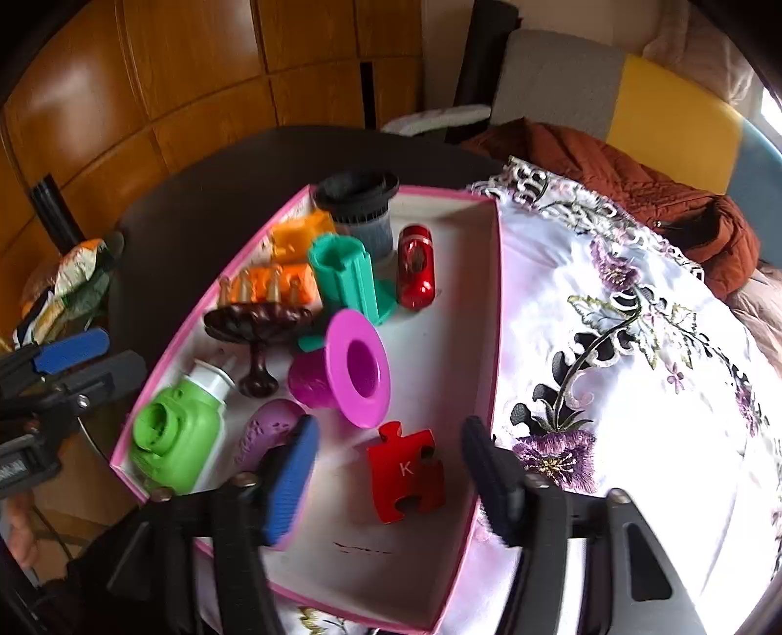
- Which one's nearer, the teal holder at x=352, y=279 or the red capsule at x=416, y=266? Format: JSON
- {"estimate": "teal holder"}
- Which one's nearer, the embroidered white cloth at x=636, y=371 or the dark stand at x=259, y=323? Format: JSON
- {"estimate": "dark stand"}
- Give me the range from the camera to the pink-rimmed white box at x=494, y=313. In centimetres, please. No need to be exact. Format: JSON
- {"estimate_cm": 16}
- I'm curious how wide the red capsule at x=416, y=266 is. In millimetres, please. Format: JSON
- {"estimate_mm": 24}
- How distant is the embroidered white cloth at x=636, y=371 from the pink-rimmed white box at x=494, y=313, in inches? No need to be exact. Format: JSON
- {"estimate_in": 5}
